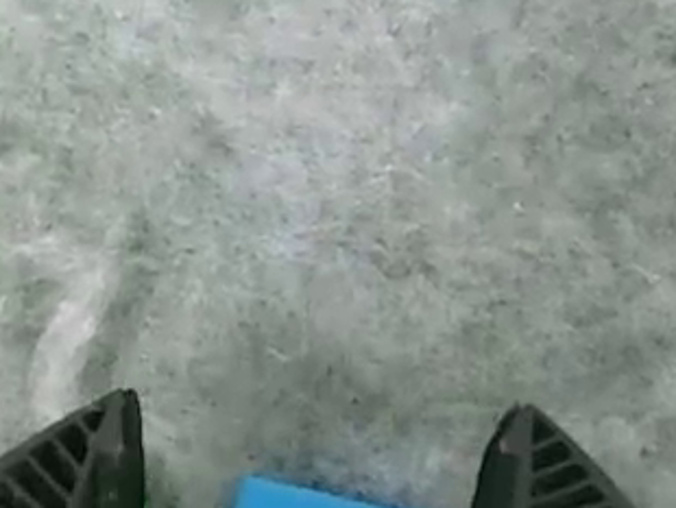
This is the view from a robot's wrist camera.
Please tell me the depth of the surface at x=64, y=55 as seen from the camera. Tell me briefly.
The depth at the surface at x=64, y=55 is 7.3 inches.
What's the distance to the grey felt mat at x=371, y=5 from the camera position? Use a full sentence.
From where the picture was taken, the grey felt mat at x=371, y=5 is about 7.9 inches away.
Range to the surface at x=602, y=44? Use a full sentence.
The range from the camera to the surface at x=602, y=44 is 8.1 inches.
how about the surface at x=286, y=162, is it farther than 12 inches from the camera
No.
